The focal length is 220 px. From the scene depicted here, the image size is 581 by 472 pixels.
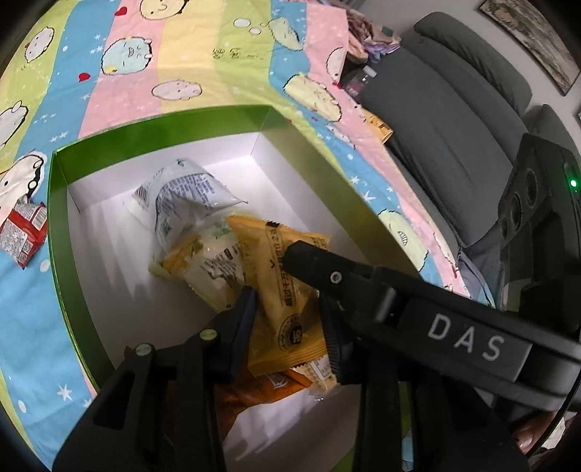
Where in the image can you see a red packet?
(24, 232)

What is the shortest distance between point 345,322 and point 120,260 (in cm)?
15.6

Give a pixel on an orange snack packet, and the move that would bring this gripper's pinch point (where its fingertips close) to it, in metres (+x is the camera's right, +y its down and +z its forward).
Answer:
[291, 323], offset (0.000, 0.005, -0.031)

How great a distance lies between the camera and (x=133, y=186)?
15.5 centimetres

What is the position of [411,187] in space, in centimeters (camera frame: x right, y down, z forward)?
(31.5, -13.4, 51.3)

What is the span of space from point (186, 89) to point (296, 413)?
1.359 ft

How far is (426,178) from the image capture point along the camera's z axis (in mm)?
519

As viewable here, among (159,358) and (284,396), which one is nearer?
(159,358)

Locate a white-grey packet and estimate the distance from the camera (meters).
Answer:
(185, 196), 0.136 meters

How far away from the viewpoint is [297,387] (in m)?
0.105

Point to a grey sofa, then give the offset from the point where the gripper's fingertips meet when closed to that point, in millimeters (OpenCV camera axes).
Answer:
(436, 109), offset (429, -415, 342)

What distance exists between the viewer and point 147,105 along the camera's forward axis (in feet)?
0.692

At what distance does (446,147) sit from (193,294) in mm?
664

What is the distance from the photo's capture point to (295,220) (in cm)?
22.0

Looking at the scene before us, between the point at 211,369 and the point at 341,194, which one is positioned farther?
the point at 341,194

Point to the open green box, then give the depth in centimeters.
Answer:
(163,120), 12.9 centimeters

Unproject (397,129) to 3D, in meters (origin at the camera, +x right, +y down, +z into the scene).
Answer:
(0.289, -0.295, 0.506)

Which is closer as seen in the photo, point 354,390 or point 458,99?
point 354,390

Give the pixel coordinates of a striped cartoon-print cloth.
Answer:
(182,47)

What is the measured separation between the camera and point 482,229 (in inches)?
19.05

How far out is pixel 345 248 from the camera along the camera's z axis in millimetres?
195

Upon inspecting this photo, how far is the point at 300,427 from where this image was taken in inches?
4.69

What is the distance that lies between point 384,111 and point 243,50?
0.394m
